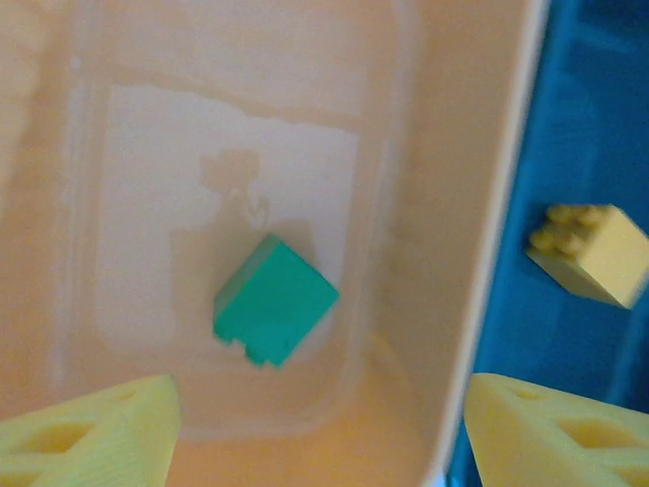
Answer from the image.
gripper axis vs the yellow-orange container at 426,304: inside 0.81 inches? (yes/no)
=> No
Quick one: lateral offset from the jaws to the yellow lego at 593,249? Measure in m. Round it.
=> 0.12 metres to the right.
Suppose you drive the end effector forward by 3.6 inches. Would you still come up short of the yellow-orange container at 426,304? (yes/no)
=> No
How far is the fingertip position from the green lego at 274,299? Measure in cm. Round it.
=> I'd put it at 6 centimetres.
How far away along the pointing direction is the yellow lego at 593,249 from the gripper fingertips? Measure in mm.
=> About 88 millimetres along the axis.
